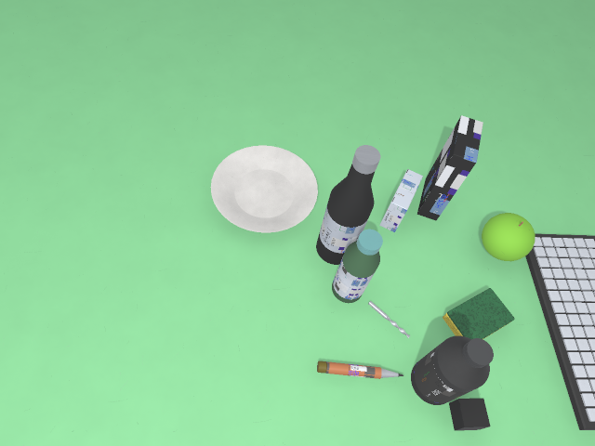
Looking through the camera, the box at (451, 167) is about 26.1 inches away.
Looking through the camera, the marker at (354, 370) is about 24.3 inches away.
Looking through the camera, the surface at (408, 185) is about 28.3 inches away.
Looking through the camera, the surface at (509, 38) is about 41.7 inches away.
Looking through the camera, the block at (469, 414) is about 22.9 inches away.
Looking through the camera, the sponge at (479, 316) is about 26.2 inches away.
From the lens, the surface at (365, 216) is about 23.6 inches away.
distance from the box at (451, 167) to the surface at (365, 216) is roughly 6.5 inches
